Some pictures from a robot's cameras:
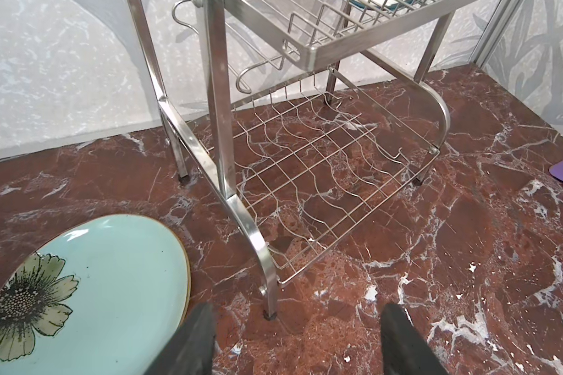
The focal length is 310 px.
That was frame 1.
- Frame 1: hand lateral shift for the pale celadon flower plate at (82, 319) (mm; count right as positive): -238
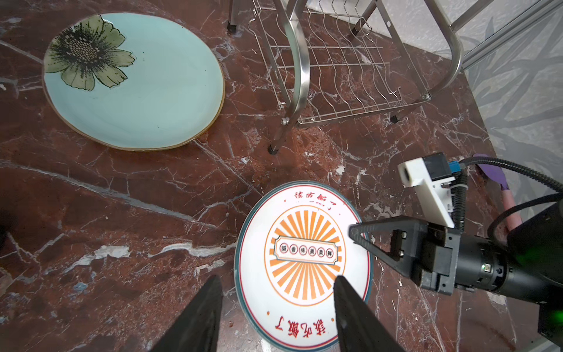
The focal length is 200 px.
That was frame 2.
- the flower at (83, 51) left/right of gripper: left
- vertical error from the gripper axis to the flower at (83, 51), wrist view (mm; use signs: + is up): 107
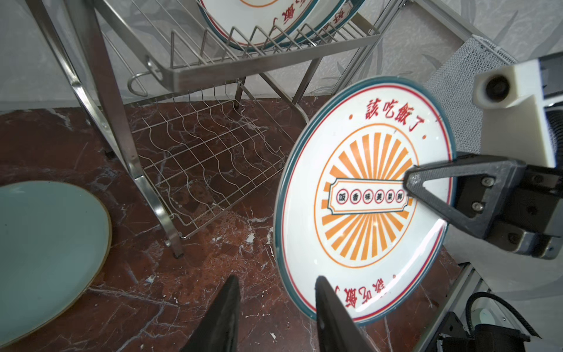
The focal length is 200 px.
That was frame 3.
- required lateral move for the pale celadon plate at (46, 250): left
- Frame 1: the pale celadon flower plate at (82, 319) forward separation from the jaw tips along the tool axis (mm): 165
